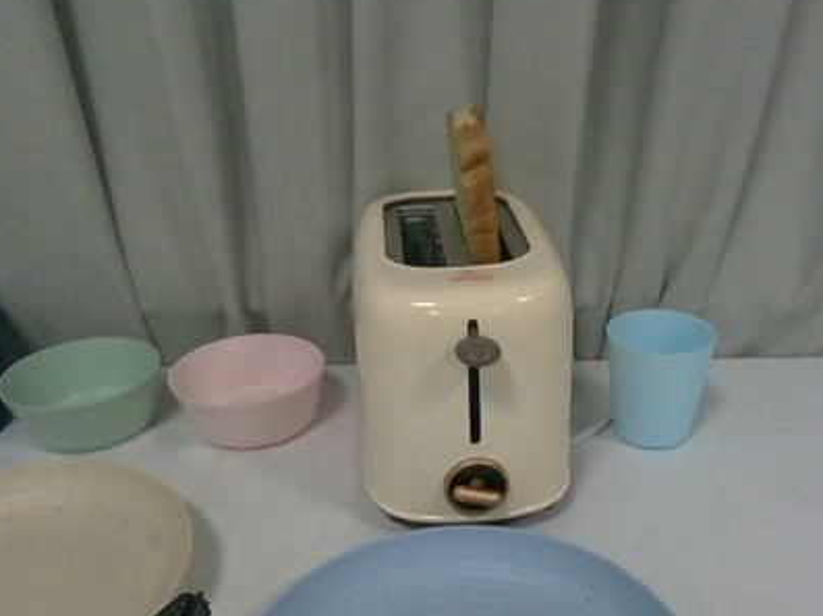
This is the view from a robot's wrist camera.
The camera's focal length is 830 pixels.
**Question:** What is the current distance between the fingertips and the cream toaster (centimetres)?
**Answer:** 34.7

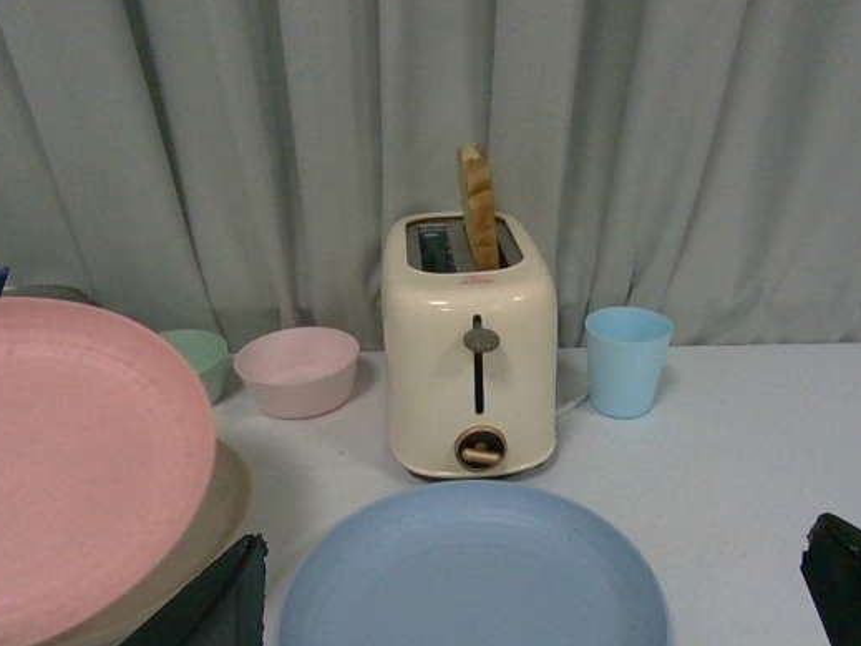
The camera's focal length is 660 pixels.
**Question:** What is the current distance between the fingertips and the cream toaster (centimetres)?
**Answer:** 34.7

